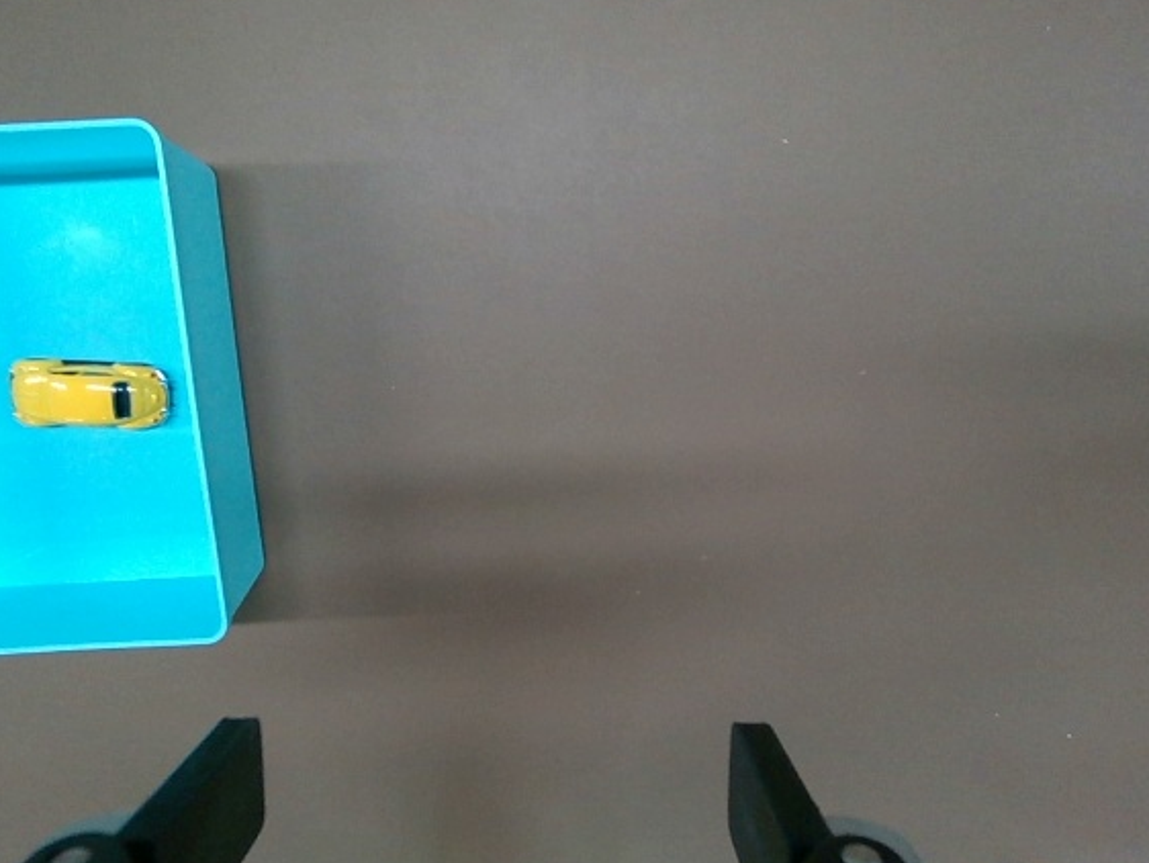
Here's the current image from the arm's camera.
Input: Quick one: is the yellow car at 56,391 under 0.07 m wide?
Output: Yep.
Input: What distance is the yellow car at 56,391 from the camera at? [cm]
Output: Approx. 55.3 cm.
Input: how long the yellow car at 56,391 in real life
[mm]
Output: Approx. 108 mm.
